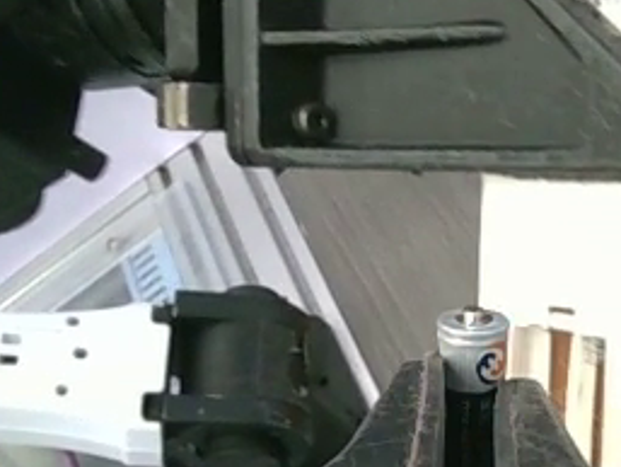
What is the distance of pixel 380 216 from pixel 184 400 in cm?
24.2

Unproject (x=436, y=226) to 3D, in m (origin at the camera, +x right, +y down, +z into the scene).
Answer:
(0.079, -0.004, 0.642)

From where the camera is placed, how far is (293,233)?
0.705m

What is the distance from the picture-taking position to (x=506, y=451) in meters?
0.108

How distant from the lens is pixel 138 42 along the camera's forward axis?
260 mm

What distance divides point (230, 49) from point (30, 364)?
0.989 ft

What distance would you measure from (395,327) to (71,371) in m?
0.211

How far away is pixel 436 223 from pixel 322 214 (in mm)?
93

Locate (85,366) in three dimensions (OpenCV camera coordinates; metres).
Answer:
(-0.095, 0.058, 0.475)

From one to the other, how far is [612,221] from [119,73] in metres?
0.154

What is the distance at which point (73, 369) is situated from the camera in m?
0.474

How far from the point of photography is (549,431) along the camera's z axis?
0.113m

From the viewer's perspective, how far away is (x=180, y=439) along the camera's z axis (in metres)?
0.471

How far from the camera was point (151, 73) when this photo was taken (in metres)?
0.277

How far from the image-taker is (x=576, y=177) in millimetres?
176

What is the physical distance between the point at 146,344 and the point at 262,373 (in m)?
0.052

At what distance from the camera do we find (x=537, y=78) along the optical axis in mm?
173

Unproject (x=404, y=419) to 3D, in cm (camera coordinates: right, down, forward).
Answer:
(1.1, 2.1, 11.9)
